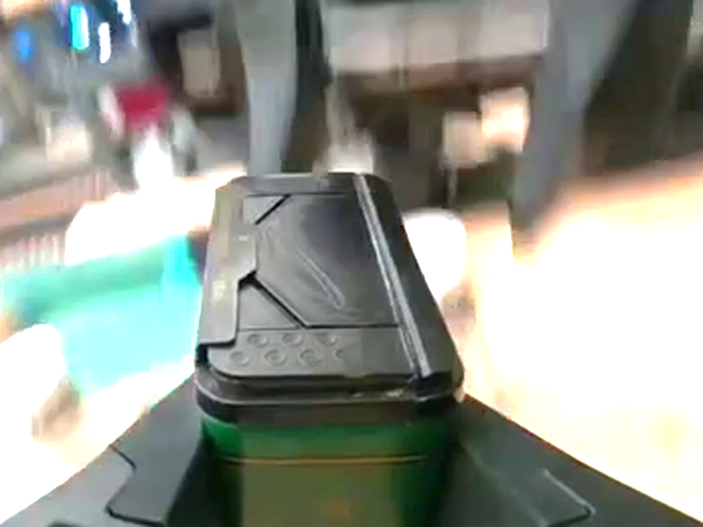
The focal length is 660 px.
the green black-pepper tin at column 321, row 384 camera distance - 2.8 inches.
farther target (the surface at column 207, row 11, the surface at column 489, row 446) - The surface at column 207, row 11.
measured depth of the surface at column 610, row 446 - 13.1 inches.
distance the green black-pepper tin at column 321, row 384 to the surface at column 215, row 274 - 0.9 inches.
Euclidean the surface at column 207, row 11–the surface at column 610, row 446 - 10.7 inches.
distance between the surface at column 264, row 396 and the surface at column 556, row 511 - 1.2 inches.
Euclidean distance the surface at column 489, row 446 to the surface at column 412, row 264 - 1.0 inches.
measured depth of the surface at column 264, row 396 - 2.8 inches.
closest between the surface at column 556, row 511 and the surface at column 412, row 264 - The surface at column 556, row 511.
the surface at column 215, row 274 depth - 3.4 inches.
